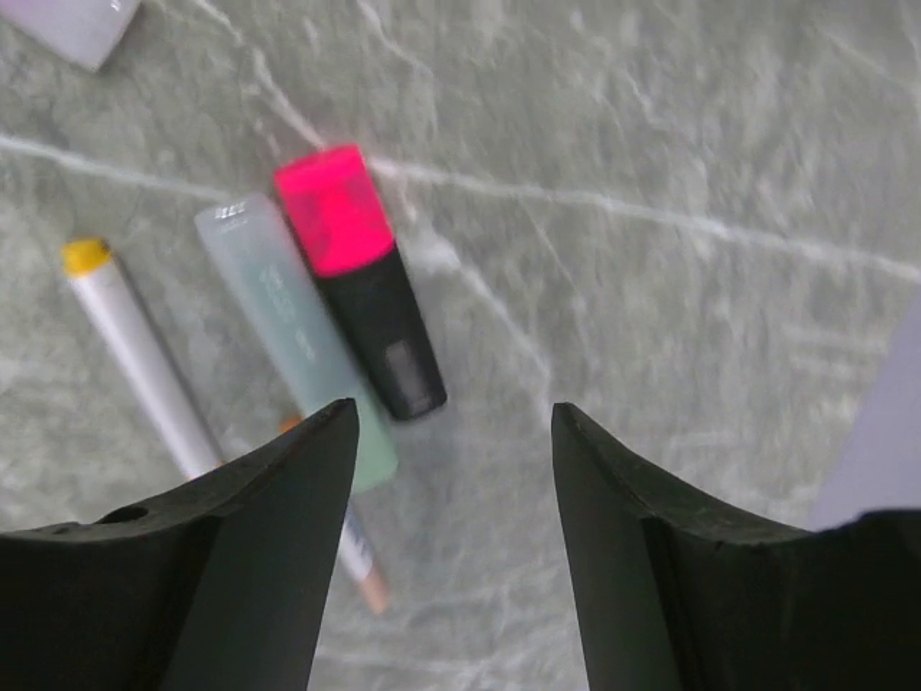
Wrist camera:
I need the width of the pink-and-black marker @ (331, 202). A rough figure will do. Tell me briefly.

The real width of the pink-and-black marker @ (331, 202) is roughly 3 centimetres.

